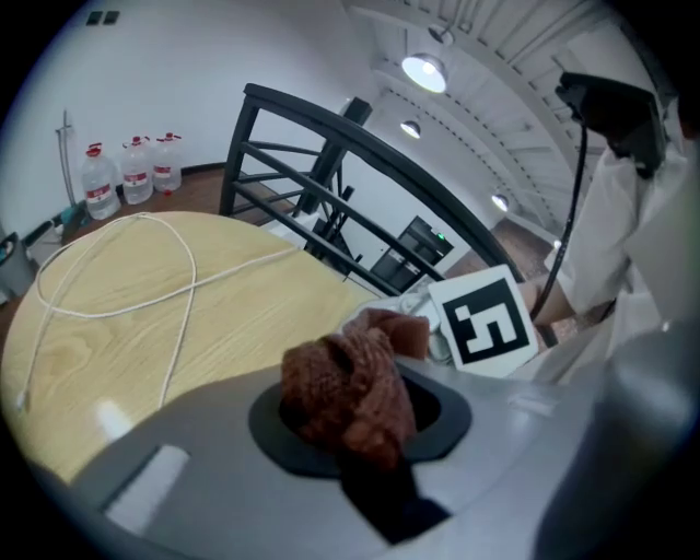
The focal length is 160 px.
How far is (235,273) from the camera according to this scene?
8.12 inches

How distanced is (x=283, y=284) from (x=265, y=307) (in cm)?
5.1

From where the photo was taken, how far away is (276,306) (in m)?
0.21

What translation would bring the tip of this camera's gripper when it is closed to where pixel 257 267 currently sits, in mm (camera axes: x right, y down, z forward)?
(-156, -68, 125)

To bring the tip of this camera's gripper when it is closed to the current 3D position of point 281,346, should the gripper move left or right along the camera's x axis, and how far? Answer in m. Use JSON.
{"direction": "left", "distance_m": 0.095}

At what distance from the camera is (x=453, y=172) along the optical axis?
2.97m

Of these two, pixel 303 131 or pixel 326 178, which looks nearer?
pixel 326 178

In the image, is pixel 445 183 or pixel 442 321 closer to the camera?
pixel 442 321

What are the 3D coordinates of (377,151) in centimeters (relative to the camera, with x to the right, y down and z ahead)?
(6.2, -31.2, 34.9)

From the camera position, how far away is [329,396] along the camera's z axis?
6.9 centimetres

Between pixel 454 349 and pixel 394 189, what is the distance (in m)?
3.72

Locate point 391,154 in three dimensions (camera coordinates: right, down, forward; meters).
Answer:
(0.093, -0.301, 0.346)

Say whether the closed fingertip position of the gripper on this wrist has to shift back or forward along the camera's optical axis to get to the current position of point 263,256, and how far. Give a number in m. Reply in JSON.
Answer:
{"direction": "forward", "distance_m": 0.144}

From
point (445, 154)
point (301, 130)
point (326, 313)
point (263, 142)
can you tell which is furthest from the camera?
point (445, 154)

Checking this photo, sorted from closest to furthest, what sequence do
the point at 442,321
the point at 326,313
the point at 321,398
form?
1. the point at 321,398
2. the point at 442,321
3. the point at 326,313

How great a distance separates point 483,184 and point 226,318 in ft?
15.55

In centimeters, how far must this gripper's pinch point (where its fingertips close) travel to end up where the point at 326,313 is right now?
15.2

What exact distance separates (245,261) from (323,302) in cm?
13.9

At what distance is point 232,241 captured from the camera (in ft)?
0.77

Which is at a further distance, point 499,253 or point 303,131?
point 303,131

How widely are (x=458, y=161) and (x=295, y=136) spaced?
333.3 centimetres

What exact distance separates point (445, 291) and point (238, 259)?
0.888ft

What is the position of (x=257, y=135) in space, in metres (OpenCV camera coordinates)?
(-1.428, -2.131, 1.808)

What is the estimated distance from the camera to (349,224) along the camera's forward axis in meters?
3.65

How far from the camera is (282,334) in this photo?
0.20 m

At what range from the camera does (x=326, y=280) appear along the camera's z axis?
0.30 meters

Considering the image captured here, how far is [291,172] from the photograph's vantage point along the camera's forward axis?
0.47 m
